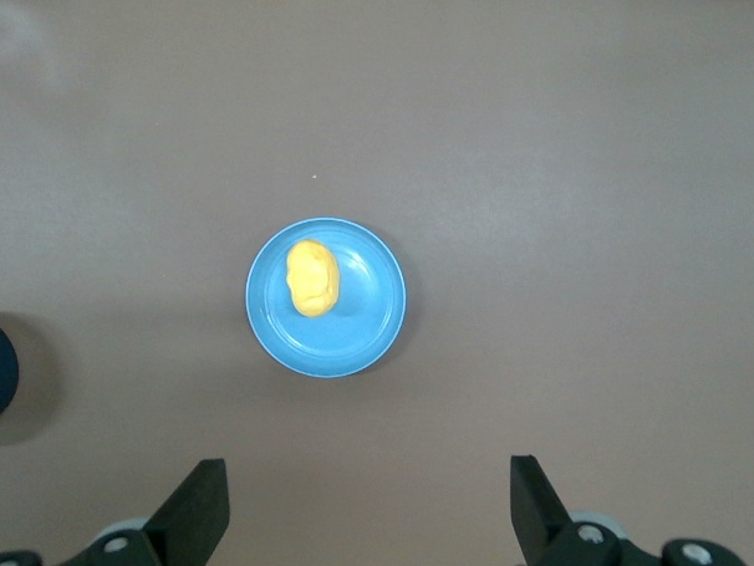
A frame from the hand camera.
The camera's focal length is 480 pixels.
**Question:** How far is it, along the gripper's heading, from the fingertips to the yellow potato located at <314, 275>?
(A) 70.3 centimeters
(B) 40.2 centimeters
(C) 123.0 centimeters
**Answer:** (B) 40.2 centimeters

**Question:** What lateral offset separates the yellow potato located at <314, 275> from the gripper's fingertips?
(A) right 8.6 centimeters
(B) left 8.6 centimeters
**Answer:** (B) left 8.6 centimeters

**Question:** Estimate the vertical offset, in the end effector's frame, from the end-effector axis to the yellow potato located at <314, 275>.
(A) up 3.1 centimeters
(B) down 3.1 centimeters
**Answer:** (A) up 3.1 centimeters

